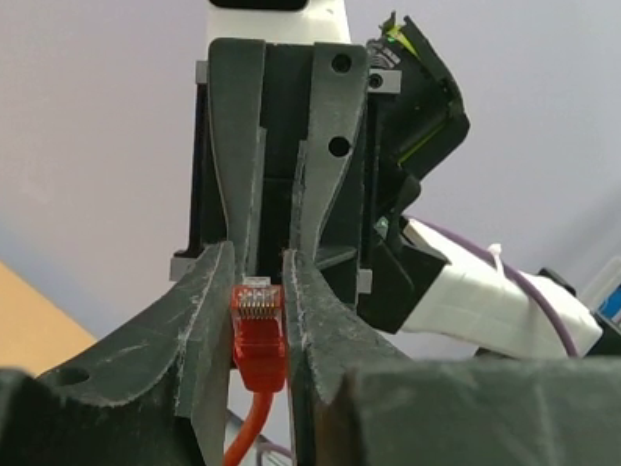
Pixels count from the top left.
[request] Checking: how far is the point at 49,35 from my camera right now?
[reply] Roughly 72.1 cm
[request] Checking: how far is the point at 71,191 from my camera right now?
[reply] Roughly 76.2 cm
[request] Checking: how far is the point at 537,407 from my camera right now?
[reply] Roughly 3.4 cm
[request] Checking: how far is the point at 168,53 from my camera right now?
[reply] Roughly 72.5 cm
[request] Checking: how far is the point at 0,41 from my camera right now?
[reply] Roughly 72.3 cm
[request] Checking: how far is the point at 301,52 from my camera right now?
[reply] Roughly 22.7 cm
